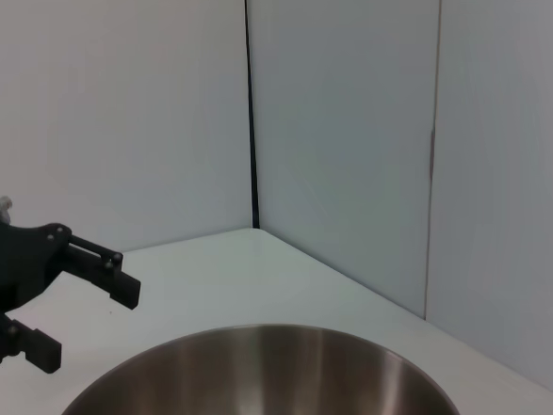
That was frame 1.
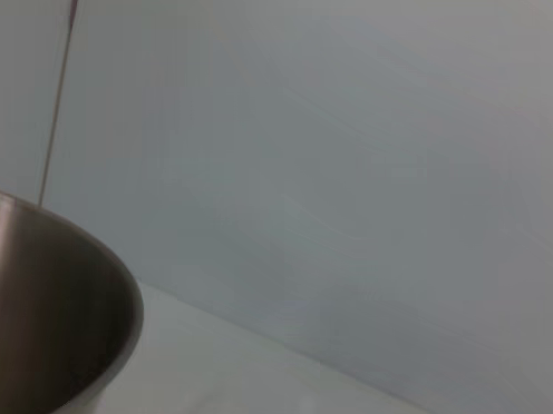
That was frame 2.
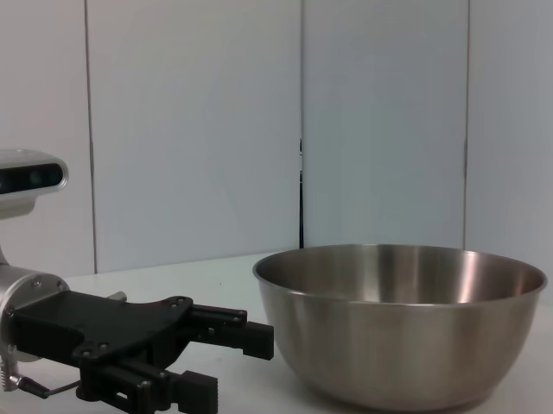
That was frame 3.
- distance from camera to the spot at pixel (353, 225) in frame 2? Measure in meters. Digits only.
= 0.403
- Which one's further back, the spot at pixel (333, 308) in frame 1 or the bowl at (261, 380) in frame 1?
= spot at pixel (333, 308) in frame 1
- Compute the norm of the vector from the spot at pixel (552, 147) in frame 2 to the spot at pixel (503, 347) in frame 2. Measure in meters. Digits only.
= 0.113
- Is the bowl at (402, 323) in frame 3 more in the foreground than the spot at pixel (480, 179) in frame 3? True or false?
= True
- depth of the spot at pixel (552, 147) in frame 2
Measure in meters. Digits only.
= 0.346
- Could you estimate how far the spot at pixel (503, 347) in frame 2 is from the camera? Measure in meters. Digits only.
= 0.371
